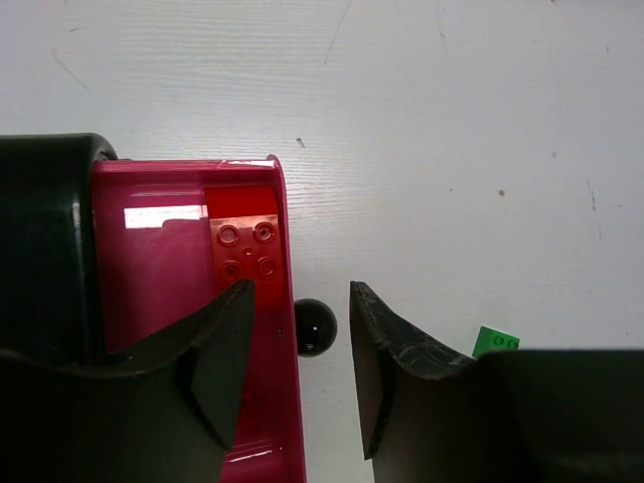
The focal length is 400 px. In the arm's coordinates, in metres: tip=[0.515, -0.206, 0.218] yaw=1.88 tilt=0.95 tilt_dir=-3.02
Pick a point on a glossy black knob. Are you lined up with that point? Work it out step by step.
Glossy black knob: pixel (315, 327)
Spot straight below the gripper: (288, 285)
Gap right in the image: about 0.015 m
Gap up in the image: about -0.022 m
Image right, in the arm's axes = (cos(yaw), sin(yaw)) = (cos(1.88), sin(1.88)) = (-0.304, 0.953)
Image up, in the arm's axes = (-sin(yaw), cos(yaw)) = (-0.953, -0.304)
Move = gap right * image right + gap up * image up = 0.015 * (-0.304, 0.953) + (-0.022) * (-0.953, -0.304) = (0.016, 0.021) m
New position = tip + move = (0.515, -0.206) + (0.016, 0.021) = (0.531, -0.185) m
Distance to move = sqrt(0.016^2 + 0.021^2) = 0.026 m
Lined up (within 0.02 m)? 0.026 >= 0.02, so no
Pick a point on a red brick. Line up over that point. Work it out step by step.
Red brick: pixel (247, 247)
Spot straight below the gripper: (288, 285)
Gap right in the image: about -0.018 m
Gap up in the image: about 0.017 m
Image right, in the arm's axes = (cos(yaw), sin(yaw)) = (cos(1.88), sin(1.88)) = (-0.304, 0.953)
Image up, in the arm's axes = (-sin(yaw), cos(yaw)) = (-0.953, -0.304)
Move = gap right * image right + gap up * image up = -0.018 * (-0.304, 0.953) + 0.017 * (-0.953, -0.304) = (-0.011, -0.022) m
New position = tip + move = (0.515, -0.206) + (-0.011, -0.022) = (0.504, -0.228) m
Distance to move = sqrt((-0.011)^2 + (-0.022)^2) = 0.025 m
Lined up already (within 0.02 m)? 0.025 >= 0.02, so no
